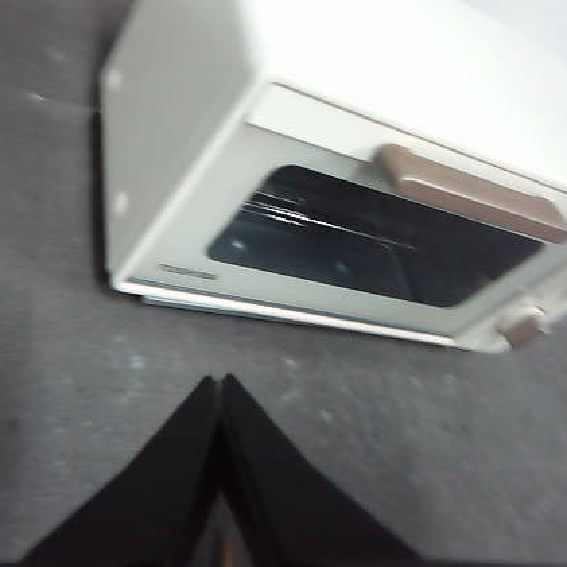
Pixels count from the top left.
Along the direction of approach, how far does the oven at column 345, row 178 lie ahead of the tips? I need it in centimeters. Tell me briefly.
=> Estimated 21.1 centimetres.
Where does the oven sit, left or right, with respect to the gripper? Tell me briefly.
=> Right, judging by the image.
